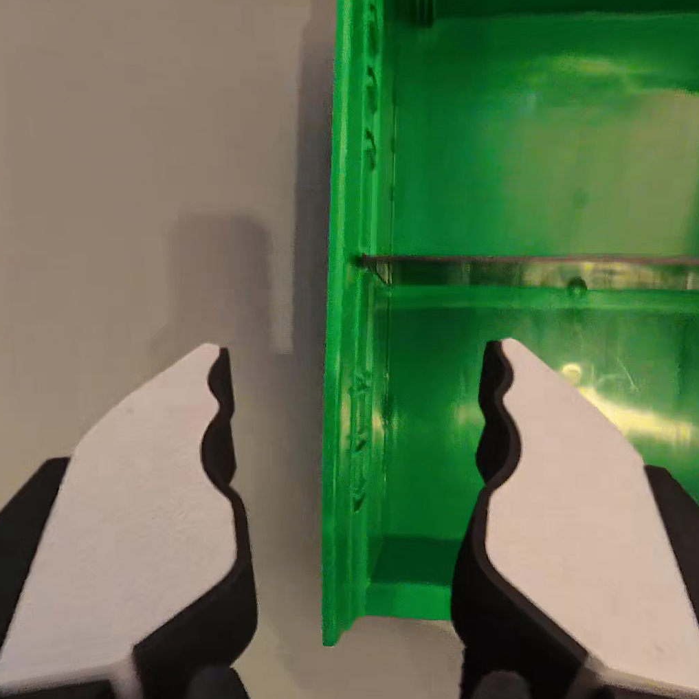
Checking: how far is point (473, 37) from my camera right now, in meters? The camera is 0.281 m from point (473, 37).
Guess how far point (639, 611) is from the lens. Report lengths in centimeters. About 6.5 cm.
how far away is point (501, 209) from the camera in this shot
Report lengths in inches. Close to 10.9 in.
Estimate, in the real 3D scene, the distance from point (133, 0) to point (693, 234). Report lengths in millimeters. Looks like 307 mm.
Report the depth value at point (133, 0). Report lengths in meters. Close to 0.303 m.
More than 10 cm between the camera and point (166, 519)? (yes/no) no
